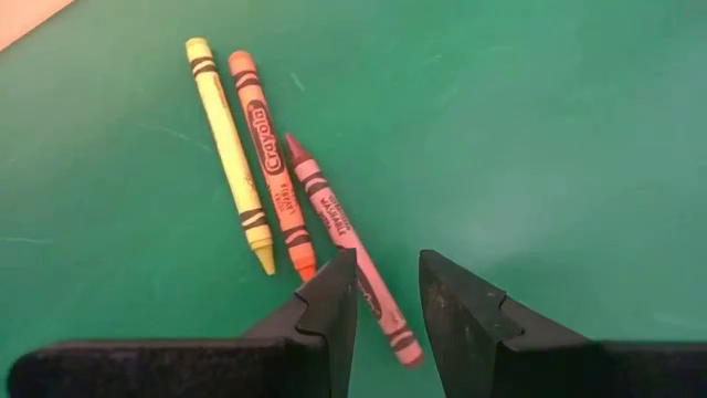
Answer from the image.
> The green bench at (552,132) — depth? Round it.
That's 13 cm.
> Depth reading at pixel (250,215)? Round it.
About 12 cm.
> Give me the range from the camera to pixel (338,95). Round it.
I'd estimate 14 cm.
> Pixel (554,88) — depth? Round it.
It's about 13 cm away.
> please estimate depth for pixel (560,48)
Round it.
Around 13 cm.
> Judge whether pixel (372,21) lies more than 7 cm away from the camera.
yes
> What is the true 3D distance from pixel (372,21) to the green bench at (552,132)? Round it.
Somewhere around 8 cm.
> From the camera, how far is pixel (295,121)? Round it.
That's 14 cm.
